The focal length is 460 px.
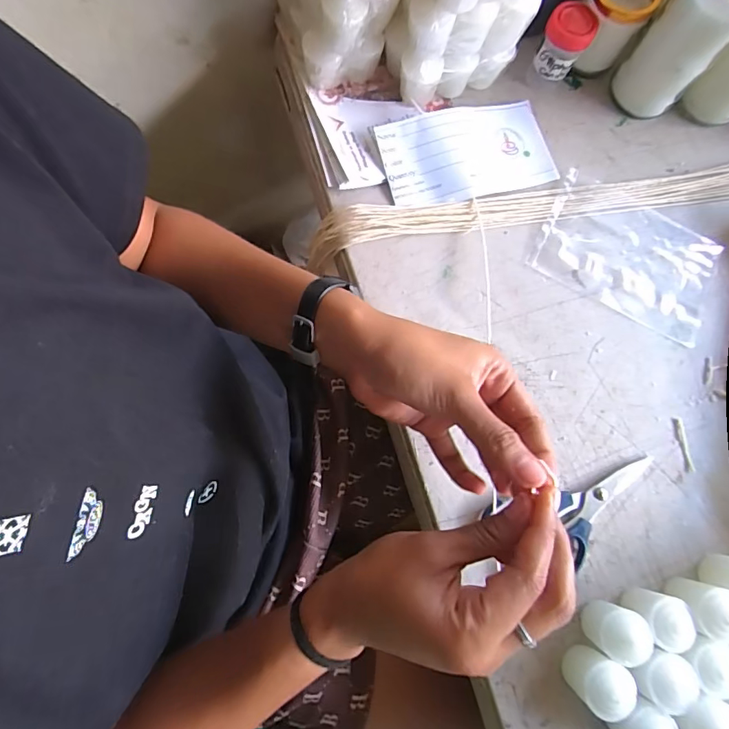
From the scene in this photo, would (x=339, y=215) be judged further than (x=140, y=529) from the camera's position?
Yes

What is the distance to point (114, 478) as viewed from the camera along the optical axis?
0.708ft

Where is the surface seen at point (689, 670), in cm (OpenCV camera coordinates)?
(24.2, 22.7, 35.5)

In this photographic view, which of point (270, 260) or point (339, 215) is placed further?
point (339, 215)

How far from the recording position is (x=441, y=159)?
0.445 meters

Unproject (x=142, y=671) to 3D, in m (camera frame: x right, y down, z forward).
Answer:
(-0.128, 0.177, 0.269)

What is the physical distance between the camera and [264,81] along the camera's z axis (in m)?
0.552

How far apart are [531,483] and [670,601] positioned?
239 mm

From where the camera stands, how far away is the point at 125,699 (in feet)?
0.850

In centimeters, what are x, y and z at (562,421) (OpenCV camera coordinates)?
(17.9, 5.1, 42.5)

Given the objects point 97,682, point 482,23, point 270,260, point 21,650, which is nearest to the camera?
point 21,650

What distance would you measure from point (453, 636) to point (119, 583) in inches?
6.45

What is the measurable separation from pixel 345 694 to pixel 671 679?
0.276 m

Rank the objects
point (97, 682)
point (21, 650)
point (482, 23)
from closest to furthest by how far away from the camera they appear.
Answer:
point (21, 650)
point (97, 682)
point (482, 23)

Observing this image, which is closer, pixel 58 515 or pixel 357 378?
pixel 58 515

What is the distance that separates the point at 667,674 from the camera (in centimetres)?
35.4

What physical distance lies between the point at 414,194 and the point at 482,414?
0.279 m

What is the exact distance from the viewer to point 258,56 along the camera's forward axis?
0.521 m

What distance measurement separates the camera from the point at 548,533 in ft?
0.744

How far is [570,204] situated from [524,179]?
0.170ft

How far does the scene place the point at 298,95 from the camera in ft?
1.494

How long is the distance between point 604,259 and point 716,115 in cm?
20.2

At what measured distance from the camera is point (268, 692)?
0.271 meters
